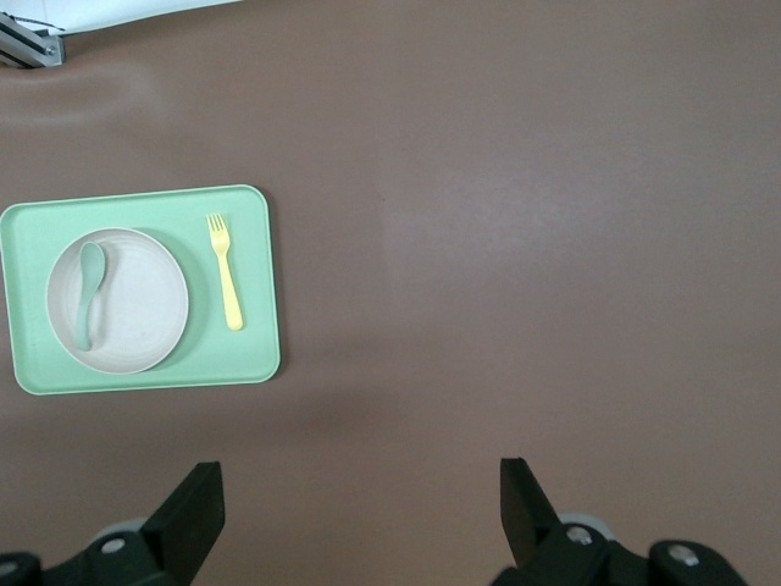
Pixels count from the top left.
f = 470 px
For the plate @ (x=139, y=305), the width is 19.7 cm.
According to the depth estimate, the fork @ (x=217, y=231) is 63.5 cm from the camera.
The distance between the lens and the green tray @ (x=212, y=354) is 64.4 cm.
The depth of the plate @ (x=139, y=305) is 64.6 cm.
